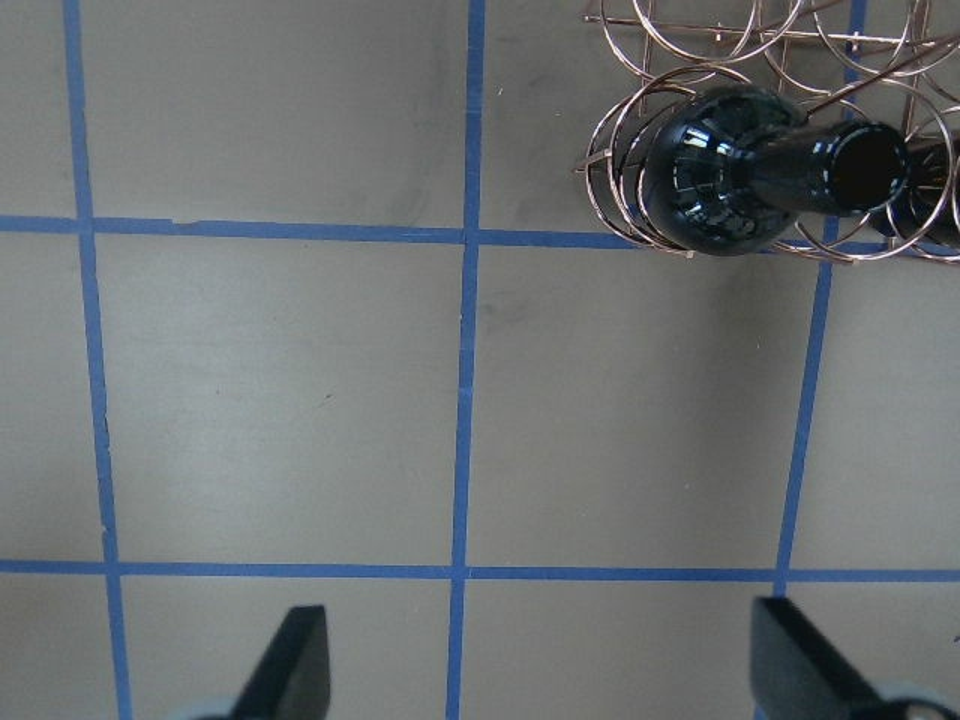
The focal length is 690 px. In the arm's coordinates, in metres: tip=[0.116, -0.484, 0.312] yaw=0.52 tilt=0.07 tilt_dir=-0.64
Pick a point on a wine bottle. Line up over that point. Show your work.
Wine bottle: pixel (735, 161)
Spot straight below the gripper: (488, 372)
Error right in the image ~ 0.090 m
Error up in the image ~ 0.115 m
Image right, in the arm's axes = (cos(yaw), sin(yaw)) = (cos(0.52), sin(0.52)) = (0.868, 0.497)
Image up, in the arm's axes = (-sin(yaw), cos(yaw)) = (-0.497, 0.868)
Move = error right * image right + error up * image up = 0.090 * (0.868, 0.497) + 0.115 * (-0.497, 0.868) = (0.021, 0.145) m
Target = tip + move = (0.116, -0.484) + (0.021, 0.145) = (0.137, -0.339) m
Distance to move = sqrt(0.021**2 + 0.145**2) = 0.147 m
Lined up before the move (within 0.02 m)? 0.147 >= 0.02, so no
